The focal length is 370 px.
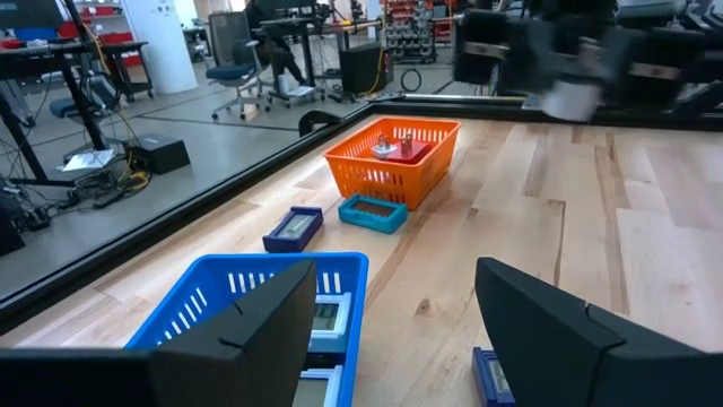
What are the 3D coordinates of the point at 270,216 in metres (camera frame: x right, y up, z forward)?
(-0.104, -0.010, 0.402)

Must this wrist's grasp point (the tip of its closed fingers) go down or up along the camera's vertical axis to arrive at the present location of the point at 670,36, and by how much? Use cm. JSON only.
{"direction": "up", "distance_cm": 15.3}

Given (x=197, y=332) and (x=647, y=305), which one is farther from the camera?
(x=647, y=305)

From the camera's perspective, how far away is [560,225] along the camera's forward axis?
0.340 meters

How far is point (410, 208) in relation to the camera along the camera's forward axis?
38.7 centimetres

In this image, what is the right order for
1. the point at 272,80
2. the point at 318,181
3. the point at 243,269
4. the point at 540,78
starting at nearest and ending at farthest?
1. the point at 243,269
2. the point at 540,78
3. the point at 318,181
4. the point at 272,80

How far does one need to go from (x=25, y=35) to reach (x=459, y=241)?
360.6 centimetres

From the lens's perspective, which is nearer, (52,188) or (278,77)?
(52,188)

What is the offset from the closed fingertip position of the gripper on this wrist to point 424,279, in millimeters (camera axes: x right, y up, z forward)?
(37, -38, 179)

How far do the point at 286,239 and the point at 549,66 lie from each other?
249 mm

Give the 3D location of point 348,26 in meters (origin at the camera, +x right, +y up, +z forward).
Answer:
(-0.206, 2.267, 4.584)

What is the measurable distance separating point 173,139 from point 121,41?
3.163 metres

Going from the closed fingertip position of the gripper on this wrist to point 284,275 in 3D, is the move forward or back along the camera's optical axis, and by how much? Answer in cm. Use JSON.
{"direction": "back", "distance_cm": 1.9}

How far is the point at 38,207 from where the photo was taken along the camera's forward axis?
238.3 cm

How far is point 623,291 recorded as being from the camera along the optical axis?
0.261m

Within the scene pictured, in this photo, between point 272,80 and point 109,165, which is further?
point 272,80

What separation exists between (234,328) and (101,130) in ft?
13.849

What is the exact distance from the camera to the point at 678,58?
0.941ft

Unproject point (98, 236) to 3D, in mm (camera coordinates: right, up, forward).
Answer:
(-1570, -176, 2141)

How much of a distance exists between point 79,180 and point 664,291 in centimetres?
345.0

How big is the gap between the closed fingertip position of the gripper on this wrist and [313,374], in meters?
0.126

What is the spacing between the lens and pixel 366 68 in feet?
14.784

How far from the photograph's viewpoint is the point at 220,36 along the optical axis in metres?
4.144

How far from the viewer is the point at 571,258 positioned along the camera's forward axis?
29.7 cm

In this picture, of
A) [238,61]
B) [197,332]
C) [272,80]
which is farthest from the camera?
[272,80]

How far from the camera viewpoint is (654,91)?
0.991 feet

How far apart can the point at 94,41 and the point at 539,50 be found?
3475 millimetres
